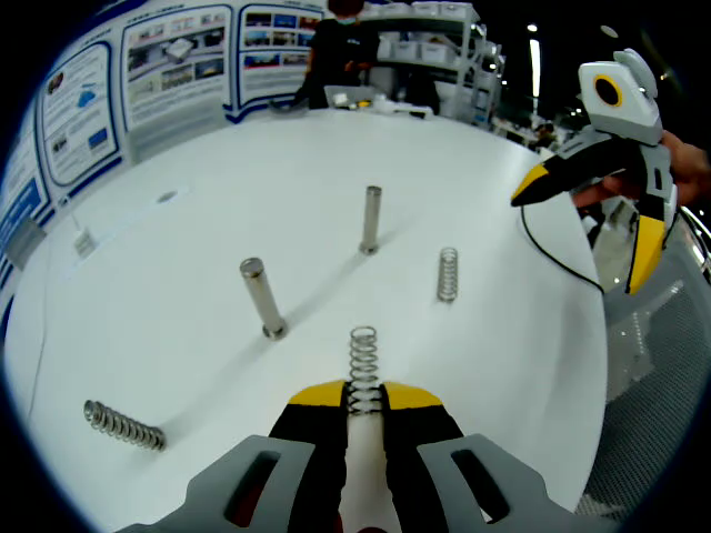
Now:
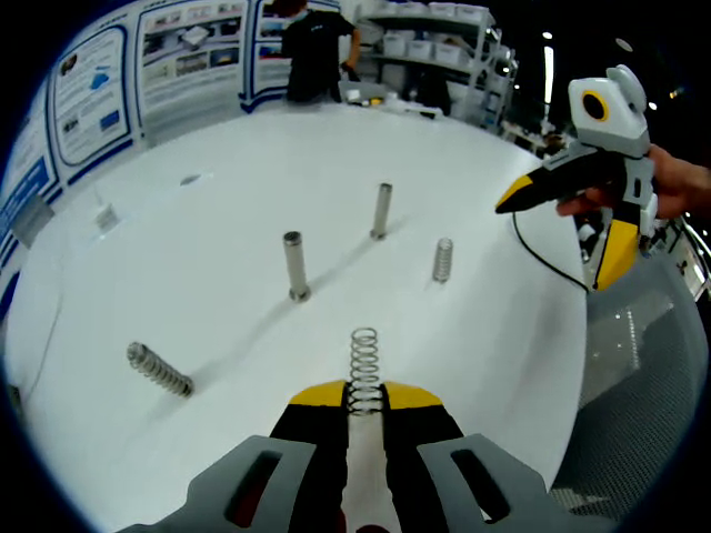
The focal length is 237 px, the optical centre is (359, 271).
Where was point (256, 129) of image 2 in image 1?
[238, 140]
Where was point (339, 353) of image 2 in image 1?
hidden
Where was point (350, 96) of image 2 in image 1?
[337, 100]
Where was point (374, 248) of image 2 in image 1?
[366, 262]
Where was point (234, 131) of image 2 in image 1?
[218, 143]
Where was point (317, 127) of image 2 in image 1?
[302, 133]
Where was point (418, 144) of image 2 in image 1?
[409, 144]
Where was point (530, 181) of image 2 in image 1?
[545, 171]
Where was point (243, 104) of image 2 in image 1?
[230, 116]
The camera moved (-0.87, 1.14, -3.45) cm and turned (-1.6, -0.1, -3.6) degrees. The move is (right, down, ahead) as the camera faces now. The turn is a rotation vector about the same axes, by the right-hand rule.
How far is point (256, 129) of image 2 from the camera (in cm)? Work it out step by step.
Same point in image 1: (238, 140)
Lens distortion: too large to triangulate
Estimated depth ≈ 55.0 cm
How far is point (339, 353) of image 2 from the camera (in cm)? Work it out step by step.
Same point in image 1: hidden, so can't triangulate
Estimated depth ≈ 15.0 cm
